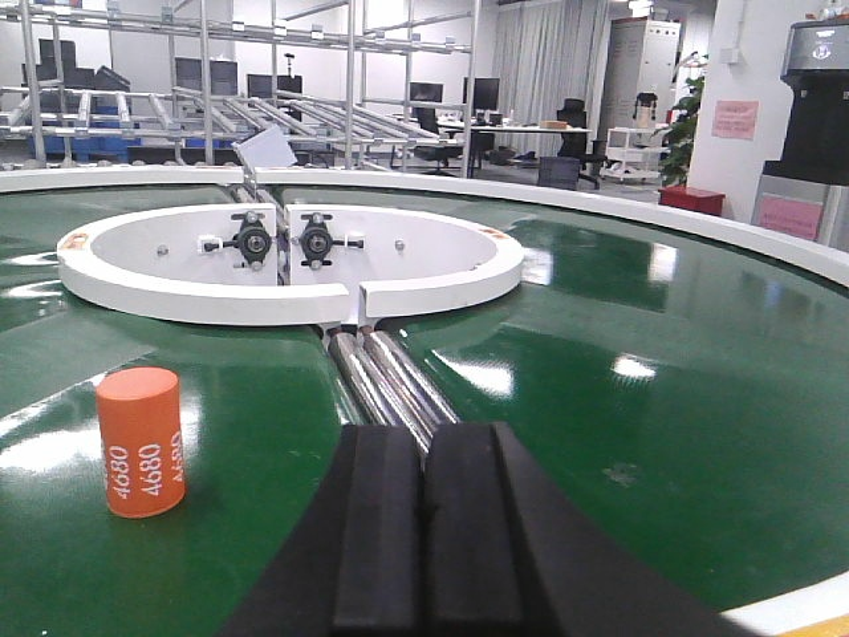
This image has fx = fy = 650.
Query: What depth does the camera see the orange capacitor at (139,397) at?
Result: 36.7 centimetres
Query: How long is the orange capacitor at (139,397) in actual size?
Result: 8.7 centimetres
